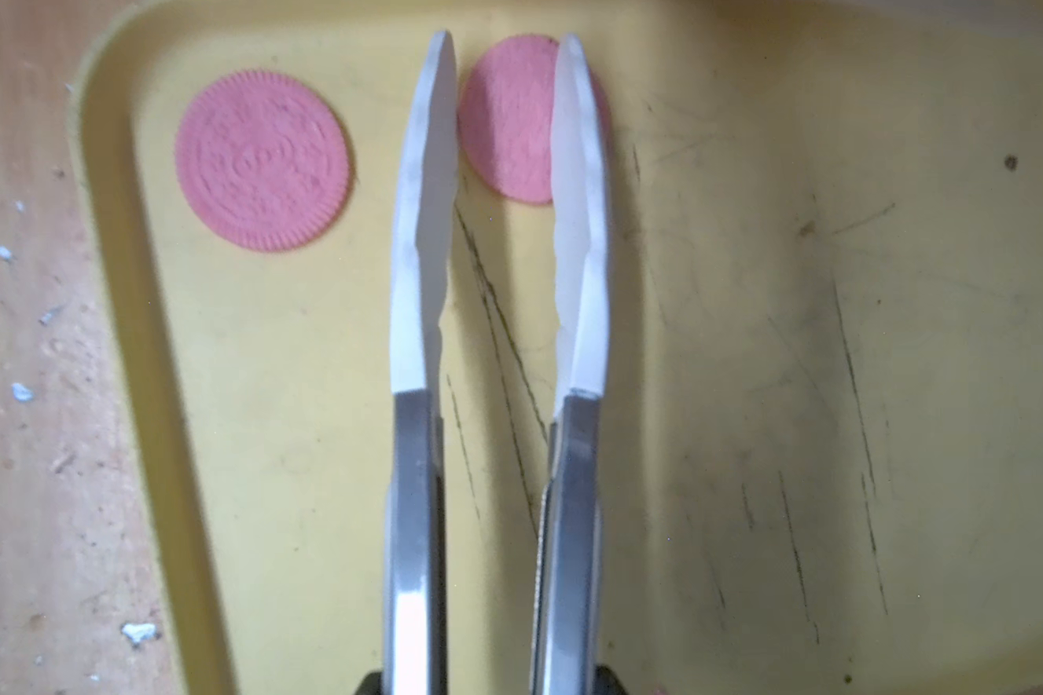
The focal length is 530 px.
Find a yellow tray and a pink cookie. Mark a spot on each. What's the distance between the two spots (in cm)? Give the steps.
Yellow tray: at (886, 484), depth ≈ 17.2 cm
Pink cookie: at (263, 157), depth ≈ 13.7 cm
Gap across the image ≈ 20.7 cm
Depth gap = 17.2 − 13.7 = 3.5 cm
Total distance = √(gap across the image² + depth gap²) = √(20.7² + 3.5²) = 21.0 cm
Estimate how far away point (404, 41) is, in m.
0.14
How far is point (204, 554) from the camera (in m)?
0.14
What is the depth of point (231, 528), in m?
0.14
